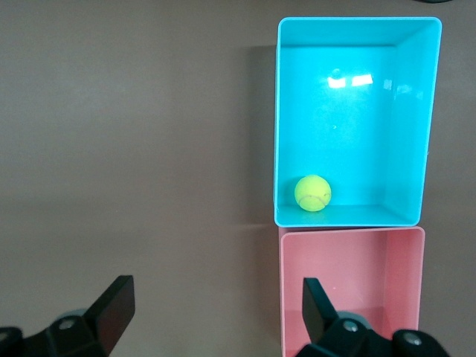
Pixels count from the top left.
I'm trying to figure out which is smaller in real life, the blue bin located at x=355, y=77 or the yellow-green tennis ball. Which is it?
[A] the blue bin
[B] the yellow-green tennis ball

B

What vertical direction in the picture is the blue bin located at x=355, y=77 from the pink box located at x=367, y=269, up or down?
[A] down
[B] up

B

